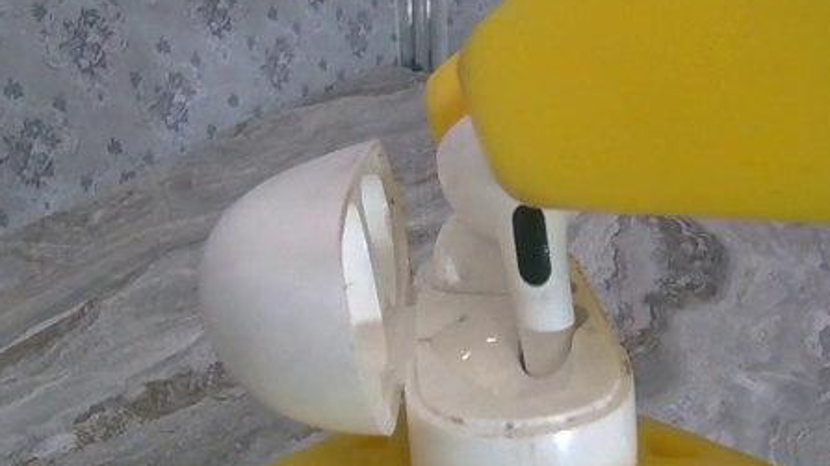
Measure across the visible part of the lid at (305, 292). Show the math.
Real span: about 2.5 cm
Opposite edges: (293, 168), (319, 428)
Apparent span = sqrt((319 - 293)^2 + (428 - 168)^2) = 261 px
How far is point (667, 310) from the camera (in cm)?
43.1
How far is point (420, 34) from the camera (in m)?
0.84
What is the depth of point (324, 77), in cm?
74.2
